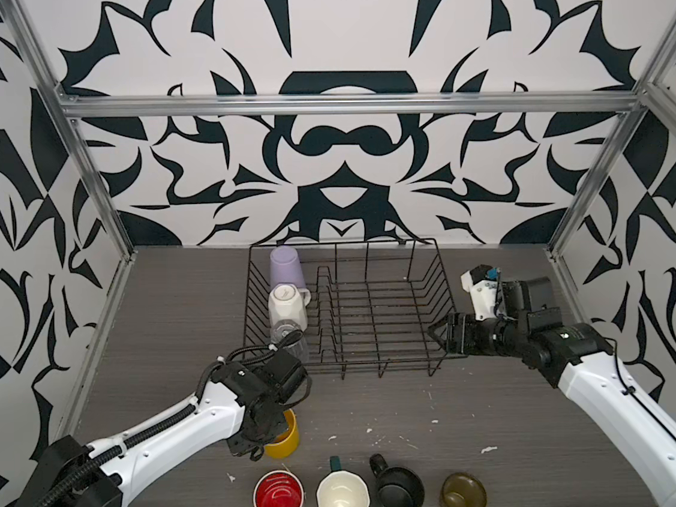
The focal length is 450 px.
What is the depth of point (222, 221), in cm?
121.5
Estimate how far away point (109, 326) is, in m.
1.120
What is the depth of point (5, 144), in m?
0.819
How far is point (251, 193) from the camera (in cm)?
114.4
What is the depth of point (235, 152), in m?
1.071
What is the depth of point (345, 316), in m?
1.067
